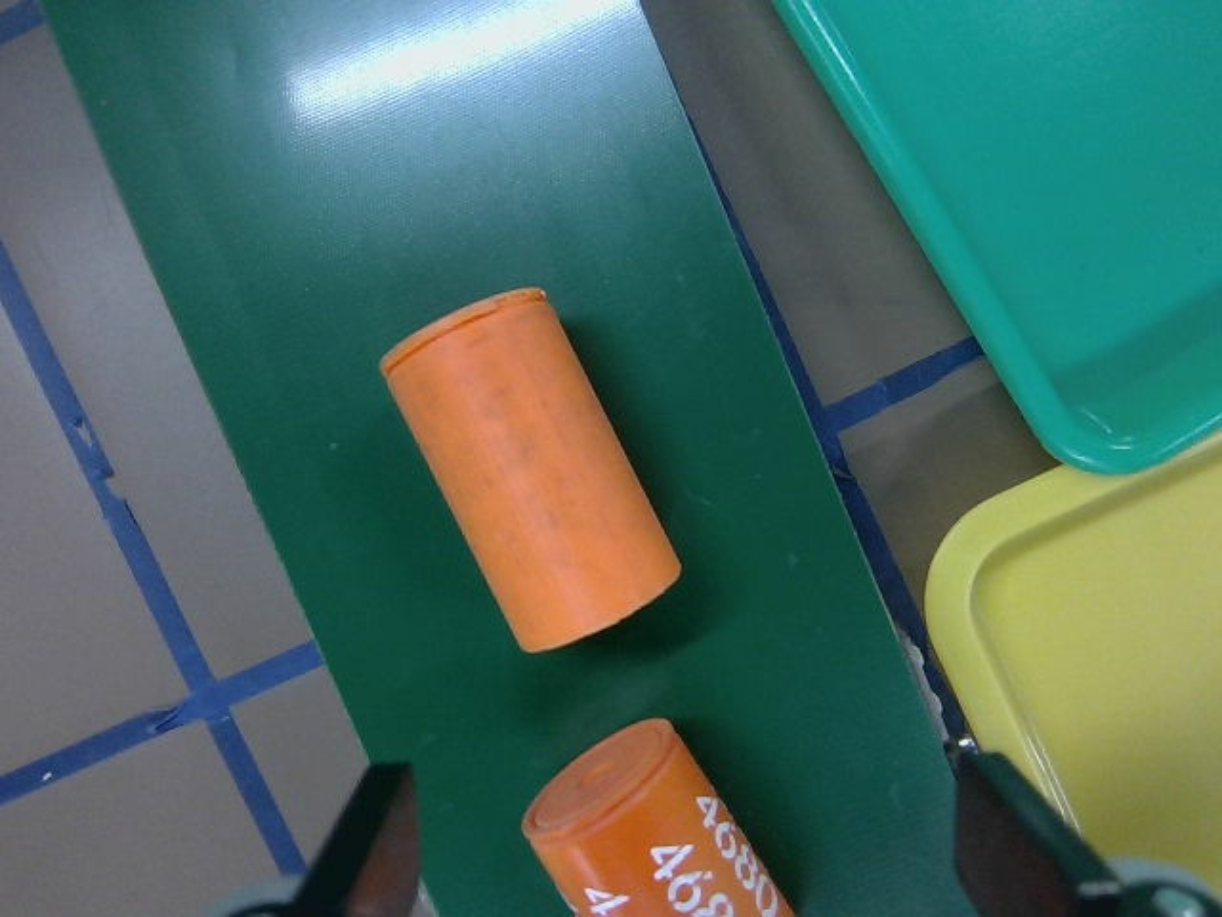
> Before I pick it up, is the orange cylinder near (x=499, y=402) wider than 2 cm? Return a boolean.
True
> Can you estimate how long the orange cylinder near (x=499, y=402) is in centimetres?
8.2
